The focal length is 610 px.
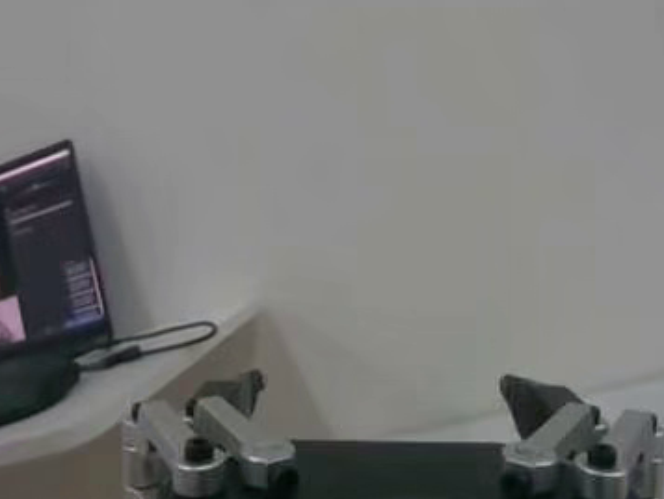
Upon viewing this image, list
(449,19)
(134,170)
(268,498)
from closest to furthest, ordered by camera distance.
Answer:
(268,498) → (449,19) → (134,170)

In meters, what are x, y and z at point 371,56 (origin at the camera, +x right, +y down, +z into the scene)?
(0.044, -0.214, 0.673)

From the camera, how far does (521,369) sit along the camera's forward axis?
0.686 m

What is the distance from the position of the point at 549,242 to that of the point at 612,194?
0.272ft

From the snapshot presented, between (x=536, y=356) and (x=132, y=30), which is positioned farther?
(x=132, y=30)

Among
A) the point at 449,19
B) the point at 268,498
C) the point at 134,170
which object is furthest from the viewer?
the point at 134,170

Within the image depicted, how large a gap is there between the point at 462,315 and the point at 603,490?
55.4cm

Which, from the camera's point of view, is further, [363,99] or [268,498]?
[363,99]

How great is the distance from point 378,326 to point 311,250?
11.9cm

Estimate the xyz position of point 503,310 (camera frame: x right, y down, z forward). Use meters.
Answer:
(0.193, 0.068, 0.681)

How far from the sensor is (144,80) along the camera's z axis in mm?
744

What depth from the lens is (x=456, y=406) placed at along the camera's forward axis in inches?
28.00

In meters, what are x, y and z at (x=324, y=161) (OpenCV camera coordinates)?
(-0.008, -0.102, 0.704)

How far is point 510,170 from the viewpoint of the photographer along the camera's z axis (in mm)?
656

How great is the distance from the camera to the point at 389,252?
0.702 meters

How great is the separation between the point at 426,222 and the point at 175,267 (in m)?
0.316

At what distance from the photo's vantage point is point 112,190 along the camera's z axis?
0.776m

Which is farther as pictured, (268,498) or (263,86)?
(263,86)

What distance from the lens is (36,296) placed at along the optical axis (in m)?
0.779

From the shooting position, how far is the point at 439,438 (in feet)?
2.242

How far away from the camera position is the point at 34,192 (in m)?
0.778

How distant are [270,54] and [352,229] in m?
0.221

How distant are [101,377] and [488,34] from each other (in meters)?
0.518
